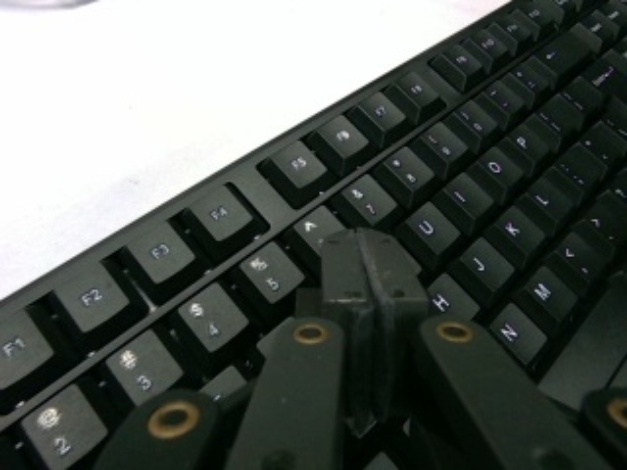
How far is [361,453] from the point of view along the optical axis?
3.50 inches

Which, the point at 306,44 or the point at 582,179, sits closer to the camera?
the point at 582,179

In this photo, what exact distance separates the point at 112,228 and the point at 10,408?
5.9 centimetres

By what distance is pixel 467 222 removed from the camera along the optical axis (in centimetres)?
13.3

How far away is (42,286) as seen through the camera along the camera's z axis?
10.4cm

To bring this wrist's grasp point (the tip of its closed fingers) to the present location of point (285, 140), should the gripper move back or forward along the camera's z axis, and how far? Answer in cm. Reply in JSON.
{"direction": "forward", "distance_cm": 2.3}

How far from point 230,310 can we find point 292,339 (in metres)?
0.042

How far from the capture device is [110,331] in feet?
0.337

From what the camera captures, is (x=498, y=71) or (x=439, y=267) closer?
(x=439, y=267)

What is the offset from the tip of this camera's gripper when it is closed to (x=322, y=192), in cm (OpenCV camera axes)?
(-0.9, -2.1, 1.9)

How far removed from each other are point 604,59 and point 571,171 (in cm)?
7.4

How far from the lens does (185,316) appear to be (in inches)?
4.11

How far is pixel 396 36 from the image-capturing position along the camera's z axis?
0.202 metres

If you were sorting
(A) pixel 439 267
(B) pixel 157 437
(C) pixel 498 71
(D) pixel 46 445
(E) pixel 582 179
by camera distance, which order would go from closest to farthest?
(B) pixel 157 437 → (D) pixel 46 445 → (A) pixel 439 267 → (E) pixel 582 179 → (C) pixel 498 71

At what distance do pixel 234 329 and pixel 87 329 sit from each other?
34mm

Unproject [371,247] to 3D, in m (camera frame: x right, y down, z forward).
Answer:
(0.013, 0.003, 0.092)

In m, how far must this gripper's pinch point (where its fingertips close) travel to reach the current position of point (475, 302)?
0.037

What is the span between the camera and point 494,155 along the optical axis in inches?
5.76

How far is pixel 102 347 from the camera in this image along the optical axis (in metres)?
0.103

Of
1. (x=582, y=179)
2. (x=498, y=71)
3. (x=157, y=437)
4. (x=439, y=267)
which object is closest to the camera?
(x=157, y=437)

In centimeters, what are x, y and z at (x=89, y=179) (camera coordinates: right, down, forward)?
(-7.5, -1.9, 14.3)

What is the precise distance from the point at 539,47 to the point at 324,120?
4.48 inches

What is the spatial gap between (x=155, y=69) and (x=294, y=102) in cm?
5.6

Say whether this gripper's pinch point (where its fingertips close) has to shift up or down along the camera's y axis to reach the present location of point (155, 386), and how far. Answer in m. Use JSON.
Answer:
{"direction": "down", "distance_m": 0.027}

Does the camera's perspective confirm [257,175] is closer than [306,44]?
Yes

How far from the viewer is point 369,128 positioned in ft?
0.470

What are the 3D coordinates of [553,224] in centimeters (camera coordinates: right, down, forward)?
(7.9, -0.4, 13.8)
